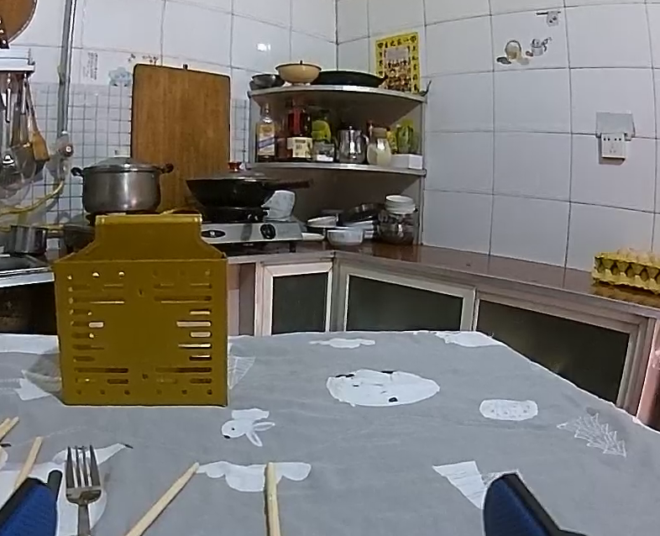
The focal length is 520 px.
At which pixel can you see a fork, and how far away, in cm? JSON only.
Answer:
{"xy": [86, 532], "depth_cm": 23.2}

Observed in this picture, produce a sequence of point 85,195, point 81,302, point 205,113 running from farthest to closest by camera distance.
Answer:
1. point 205,113
2. point 85,195
3. point 81,302

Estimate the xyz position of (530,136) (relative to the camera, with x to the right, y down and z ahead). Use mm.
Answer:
(759, -504, 1812)

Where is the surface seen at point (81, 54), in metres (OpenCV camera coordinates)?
(-0.859, -0.794, 1.591)

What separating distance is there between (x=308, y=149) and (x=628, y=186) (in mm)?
1251

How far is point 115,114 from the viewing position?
172.5 cm

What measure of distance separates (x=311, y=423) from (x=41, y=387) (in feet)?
0.86

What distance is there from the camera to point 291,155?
82.62 inches

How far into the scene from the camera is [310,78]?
79.12 inches

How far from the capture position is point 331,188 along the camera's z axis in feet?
7.78

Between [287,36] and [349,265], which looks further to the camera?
[287,36]

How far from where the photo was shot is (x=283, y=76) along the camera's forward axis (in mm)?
2024

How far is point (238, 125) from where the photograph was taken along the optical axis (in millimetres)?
2107

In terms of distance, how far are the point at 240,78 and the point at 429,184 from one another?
0.91 metres

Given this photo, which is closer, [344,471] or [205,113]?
[344,471]

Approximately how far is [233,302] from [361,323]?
0.44 metres

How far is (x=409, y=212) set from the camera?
2.12 metres

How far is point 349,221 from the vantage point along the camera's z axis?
2.31 metres
